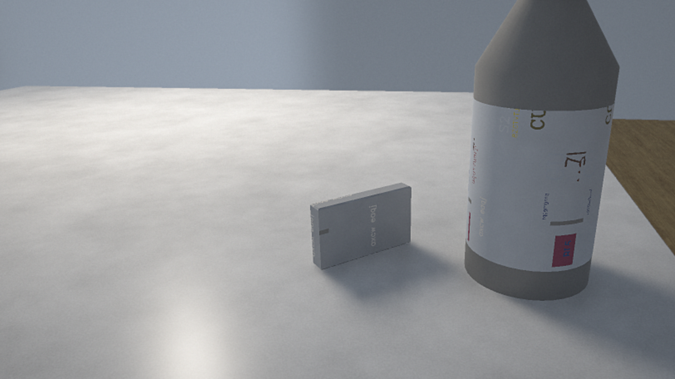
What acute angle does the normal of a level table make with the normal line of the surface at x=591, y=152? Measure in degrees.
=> 90
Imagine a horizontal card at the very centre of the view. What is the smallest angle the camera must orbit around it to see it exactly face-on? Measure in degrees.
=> 70
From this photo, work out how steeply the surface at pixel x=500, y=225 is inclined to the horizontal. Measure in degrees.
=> 90
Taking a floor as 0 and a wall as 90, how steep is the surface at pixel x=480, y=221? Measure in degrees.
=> 90
